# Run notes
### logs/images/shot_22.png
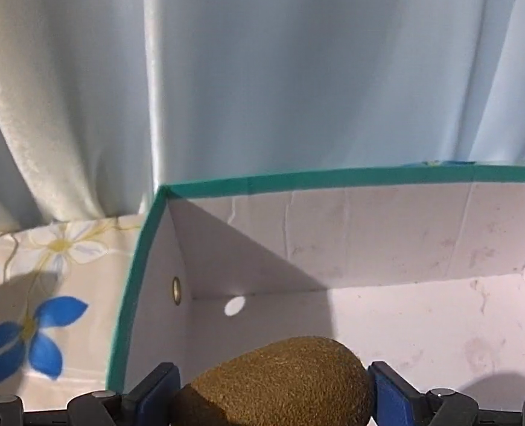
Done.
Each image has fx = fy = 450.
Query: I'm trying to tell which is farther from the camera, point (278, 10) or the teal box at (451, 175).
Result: point (278, 10)
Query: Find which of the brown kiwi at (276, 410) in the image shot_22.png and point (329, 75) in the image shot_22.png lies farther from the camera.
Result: point (329, 75) in the image shot_22.png
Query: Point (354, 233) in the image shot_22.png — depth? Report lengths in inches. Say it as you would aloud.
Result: twelve inches
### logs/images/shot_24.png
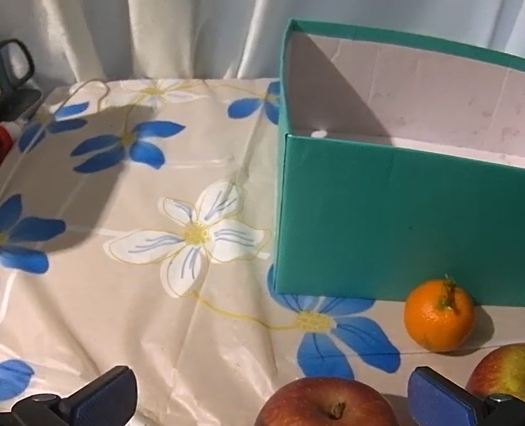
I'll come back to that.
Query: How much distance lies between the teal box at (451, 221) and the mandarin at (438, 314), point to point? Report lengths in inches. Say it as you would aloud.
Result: two inches
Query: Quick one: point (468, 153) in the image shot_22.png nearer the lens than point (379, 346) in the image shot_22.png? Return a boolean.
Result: false
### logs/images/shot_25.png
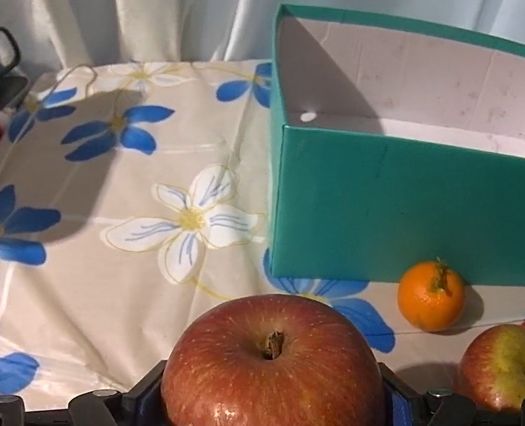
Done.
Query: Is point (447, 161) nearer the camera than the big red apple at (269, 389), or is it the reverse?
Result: the big red apple at (269, 389)
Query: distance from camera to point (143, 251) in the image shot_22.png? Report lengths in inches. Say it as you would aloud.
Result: nine inches
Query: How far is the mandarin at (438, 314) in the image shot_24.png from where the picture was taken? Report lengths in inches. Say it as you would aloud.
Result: nine inches
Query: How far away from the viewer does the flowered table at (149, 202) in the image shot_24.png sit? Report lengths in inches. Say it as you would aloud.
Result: thirteen inches
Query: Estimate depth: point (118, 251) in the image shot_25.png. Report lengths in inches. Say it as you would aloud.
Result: eleven inches
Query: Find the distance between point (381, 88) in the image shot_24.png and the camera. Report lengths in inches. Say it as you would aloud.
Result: fifteen inches
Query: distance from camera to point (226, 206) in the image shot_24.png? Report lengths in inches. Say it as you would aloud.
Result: thirteen inches
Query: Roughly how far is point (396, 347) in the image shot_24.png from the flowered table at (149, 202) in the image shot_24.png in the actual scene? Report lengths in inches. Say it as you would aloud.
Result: eight inches
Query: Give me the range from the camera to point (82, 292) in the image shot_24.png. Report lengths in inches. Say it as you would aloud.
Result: ten inches
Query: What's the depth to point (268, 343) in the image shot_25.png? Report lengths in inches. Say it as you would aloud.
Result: four inches
